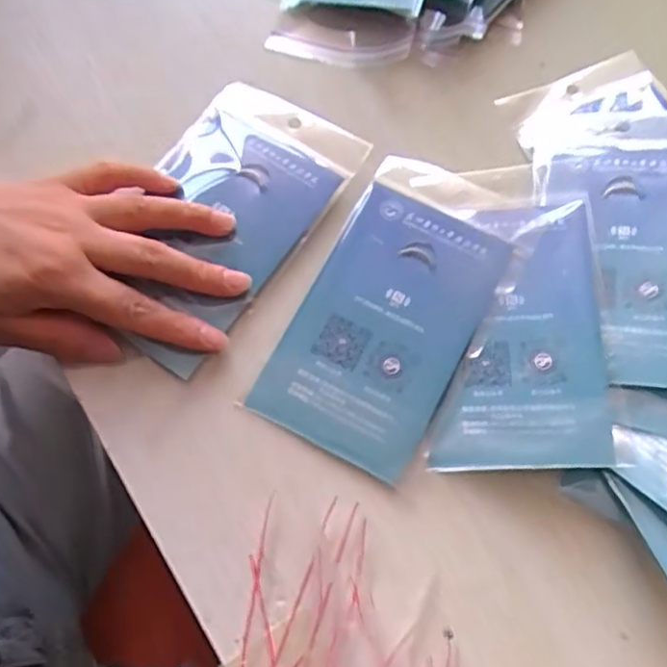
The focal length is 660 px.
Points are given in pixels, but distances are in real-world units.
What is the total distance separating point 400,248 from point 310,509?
0.136 metres

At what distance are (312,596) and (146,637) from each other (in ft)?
1.007

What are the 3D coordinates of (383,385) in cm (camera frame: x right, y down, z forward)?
(2.4, 2.5, 31.4)

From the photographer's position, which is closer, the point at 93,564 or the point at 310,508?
the point at 310,508

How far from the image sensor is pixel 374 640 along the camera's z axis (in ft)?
0.913

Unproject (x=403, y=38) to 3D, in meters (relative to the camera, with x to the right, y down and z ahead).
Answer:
(0.041, -0.171, 0.382)

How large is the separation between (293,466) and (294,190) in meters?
0.146

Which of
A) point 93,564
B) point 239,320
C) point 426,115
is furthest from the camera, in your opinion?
point 93,564

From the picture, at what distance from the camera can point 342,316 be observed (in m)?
0.323

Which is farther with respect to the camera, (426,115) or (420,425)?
(426,115)

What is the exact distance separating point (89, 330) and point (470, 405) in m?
0.179

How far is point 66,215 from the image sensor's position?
300mm

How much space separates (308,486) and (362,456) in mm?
28

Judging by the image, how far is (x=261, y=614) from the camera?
0.280m

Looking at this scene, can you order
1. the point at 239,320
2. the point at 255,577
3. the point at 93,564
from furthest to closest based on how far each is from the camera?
the point at 93,564, the point at 239,320, the point at 255,577

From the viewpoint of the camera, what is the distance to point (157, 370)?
0.311 metres

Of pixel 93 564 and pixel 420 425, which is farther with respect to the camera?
pixel 93 564

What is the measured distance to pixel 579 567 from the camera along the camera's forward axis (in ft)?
0.964

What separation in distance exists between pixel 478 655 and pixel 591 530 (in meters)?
0.074

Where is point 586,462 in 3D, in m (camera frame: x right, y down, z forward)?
(0.112, 0.057, 0.292)

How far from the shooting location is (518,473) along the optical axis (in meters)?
0.300

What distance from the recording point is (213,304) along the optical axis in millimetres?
324

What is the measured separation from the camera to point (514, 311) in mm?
324
